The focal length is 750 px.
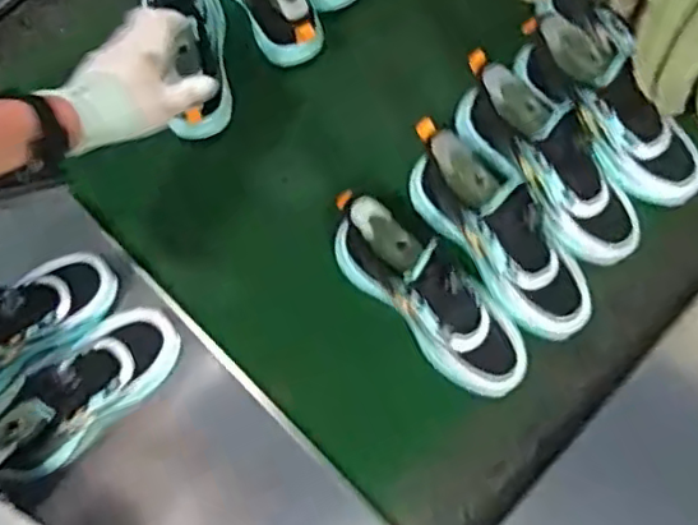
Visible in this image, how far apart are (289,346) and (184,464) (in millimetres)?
568

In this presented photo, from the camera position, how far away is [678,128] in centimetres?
80.2

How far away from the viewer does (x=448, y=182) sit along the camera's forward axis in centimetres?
76.5

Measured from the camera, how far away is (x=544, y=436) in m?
0.780

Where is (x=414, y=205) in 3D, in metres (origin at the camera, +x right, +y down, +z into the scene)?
(0.069, -0.063, 0.819)

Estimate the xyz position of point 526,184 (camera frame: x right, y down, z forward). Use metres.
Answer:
(0.164, -0.073, 0.716)

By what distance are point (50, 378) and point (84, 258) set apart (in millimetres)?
148

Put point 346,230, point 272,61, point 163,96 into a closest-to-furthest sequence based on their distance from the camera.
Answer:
point 163,96, point 346,230, point 272,61

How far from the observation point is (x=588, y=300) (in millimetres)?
775

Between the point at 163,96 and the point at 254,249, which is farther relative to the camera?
the point at 254,249

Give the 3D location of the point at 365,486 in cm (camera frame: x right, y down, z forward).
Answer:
(1.5, 22.4, 77.8)

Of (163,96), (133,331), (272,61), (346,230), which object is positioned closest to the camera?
(163,96)

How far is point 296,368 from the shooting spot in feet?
2.655

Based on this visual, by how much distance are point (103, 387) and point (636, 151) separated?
1.897 feet

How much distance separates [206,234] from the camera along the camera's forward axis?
0.828 metres

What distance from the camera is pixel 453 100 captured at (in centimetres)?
84.4

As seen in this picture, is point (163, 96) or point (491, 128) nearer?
point (163, 96)

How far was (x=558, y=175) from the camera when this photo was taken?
30.31 inches

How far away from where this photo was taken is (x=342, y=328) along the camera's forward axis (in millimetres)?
823

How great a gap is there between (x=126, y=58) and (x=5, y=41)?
34.8 centimetres

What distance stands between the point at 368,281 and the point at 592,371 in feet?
0.799

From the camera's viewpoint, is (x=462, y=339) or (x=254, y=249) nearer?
(x=462, y=339)

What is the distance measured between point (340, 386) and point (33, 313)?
0.323 meters
